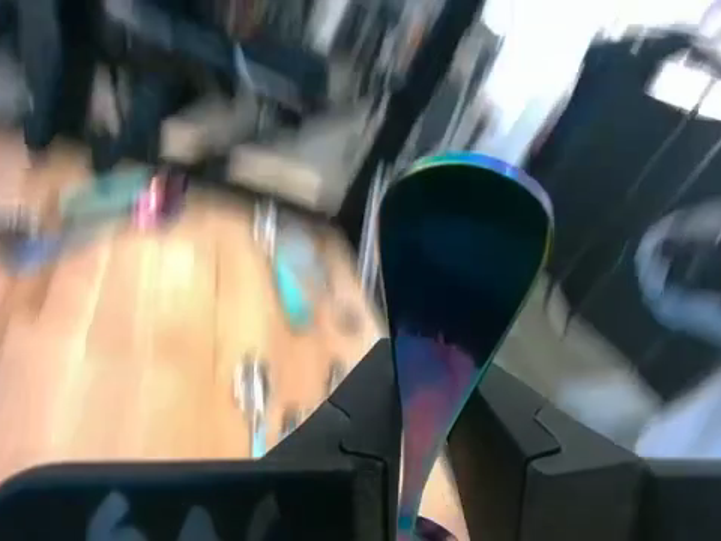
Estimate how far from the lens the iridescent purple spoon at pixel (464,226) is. 0.059 metres
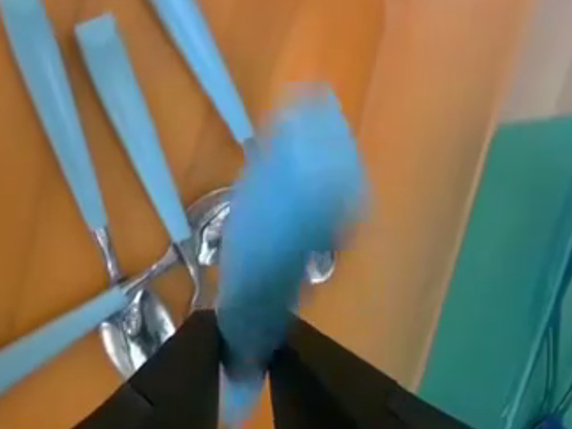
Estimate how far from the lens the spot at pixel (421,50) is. 0.267 metres
